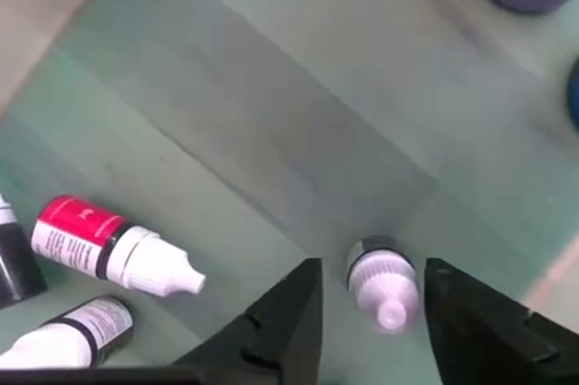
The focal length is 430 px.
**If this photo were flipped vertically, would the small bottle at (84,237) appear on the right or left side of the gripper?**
left

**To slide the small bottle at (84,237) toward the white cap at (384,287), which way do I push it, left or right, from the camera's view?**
right

